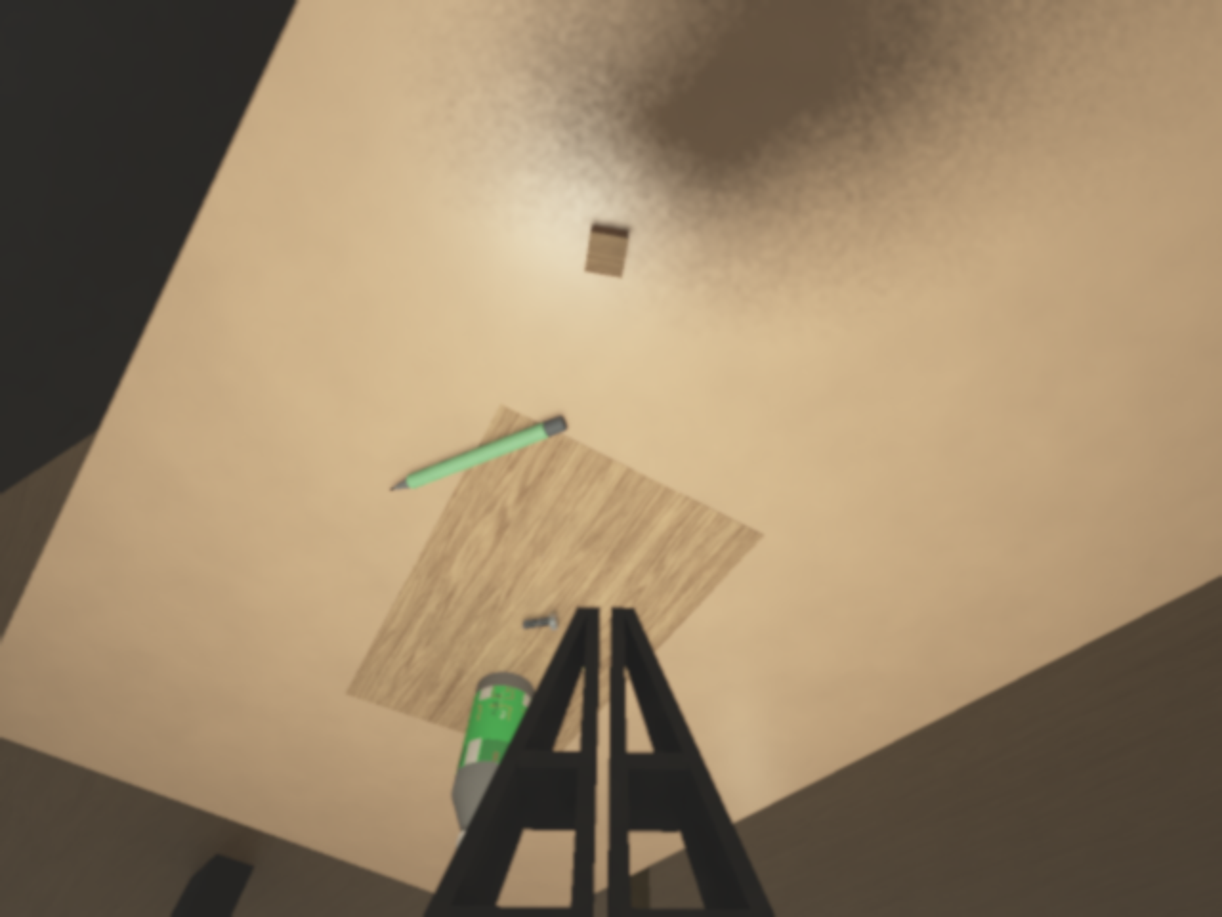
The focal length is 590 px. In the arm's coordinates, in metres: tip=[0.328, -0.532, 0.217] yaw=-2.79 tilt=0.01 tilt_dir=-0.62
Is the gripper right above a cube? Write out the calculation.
Cube: at (606, 251)
Going straight down, the gripper lands at: (615, 247)
Error right in the image ≈ -0.005 m
Error up in the image ≈ -0.002 m
Image right, in the arm's axes = (cos(yaw), sin(yaw)) = (cos(-2.79), sin(-2.79)) = (-0.939, -0.344)
Image up, in the arm's axes = (-sin(yaw), cos(yaw)) = (0.344, -0.939)
Move = error right · image right + error up · image up = -0.005 · (-0.939, -0.344) + (-0.002) · (0.344, -0.939) = (0.004, 0.004) m
Target = tip + move = (0.328, -0.532) + (0.004, 0.004) = (0.332, -0.528) m
Length of the move = √(0.004² + 0.004²) = 0.006 m
Lined up (within 0.02 m)? 0.006 < 0.02, so yes
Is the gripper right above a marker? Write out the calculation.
Marker: at (484, 453)
Going straight down, the gripper lands at: (615, 247)
Error right in the image ≈ -0.088 m
Error up in the image ≈ -0.140 m
Image right, in the arm's axes = (cos(yaw), sin(yaw)) = (cos(-2.79), sin(-2.79)) = (-0.939, -0.344)
Image up, in the arm's axes = (-sin(yaw), cos(yaw)) = (0.344, -0.939)
Move = error right · image right + error up · image up = -0.088 · (-0.939, -0.344) + (-0.140) · (0.344, -0.939) = (0.034, 0.162) m
Target = tip + move = (0.328, -0.532) + (0.034, 0.162) = (0.362, -0.370) m
Length of the move = √(0.034² + 0.162²) = 0.166 m
Lined up (within 0.02 m)? 0.166 ≥ 0.02, so no
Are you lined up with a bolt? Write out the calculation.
Bolt: at (543, 621)
Going straight down, the gripper lands at: (615, 247)
Error right in the image ≈ -0.055 m
Error up in the image ≈ -0.306 m
Image right, in the arm's axes = (cos(yaw), sin(yaw)) = (cos(-2.79), sin(-2.79)) = (-0.939, -0.344)
Image up, in the arm's axes = (-sin(yaw), cos(yaw)) = (0.344, -0.939)
Move = error right · image right + error up · image up = -0.055 · (-0.939, -0.344) + (-0.306) · (0.344, -0.939) = (-0.054, 0.306) m
Target = tip + move = (0.328, -0.532) + (-0.054, 0.306) = (0.274, -0.226) m
Length of the move = √((-0.054)² + 0.306²) = 0.311 m
Lined up (within 0.02 m)? 0.311 ≥ 0.02, so no
